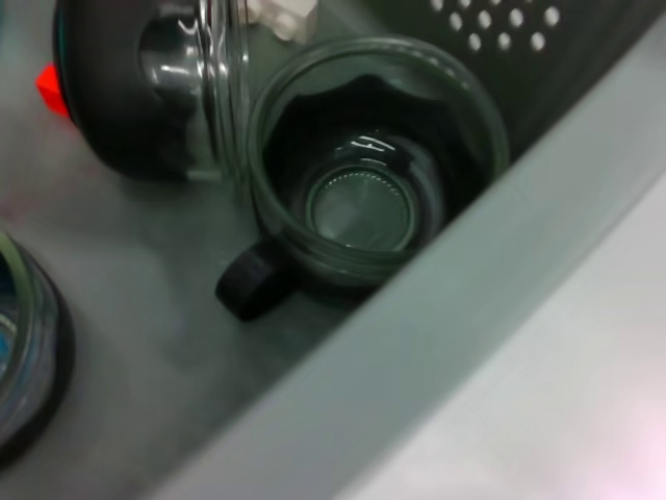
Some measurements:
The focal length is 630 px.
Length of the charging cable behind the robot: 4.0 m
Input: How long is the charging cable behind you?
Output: The charging cable behind me is 4.0 m long.
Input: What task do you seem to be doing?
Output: Perhaps picking items from a bin
Input: How far off is the spot at pixel x=324, y=80 from whoever took this picture?
Output: The range from the camera to the spot at pixel x=324, y=80 is 201 millimetres.
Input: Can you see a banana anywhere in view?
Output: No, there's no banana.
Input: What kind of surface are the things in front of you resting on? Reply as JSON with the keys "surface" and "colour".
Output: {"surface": "bottom of a bin", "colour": "grey"}
Input: What's the z-distance of the bin wall at x=488, y=301 from the camera?
Output: The estimated depth of the bin wall at x=488, y=301 from the camera is 57 millimetres.
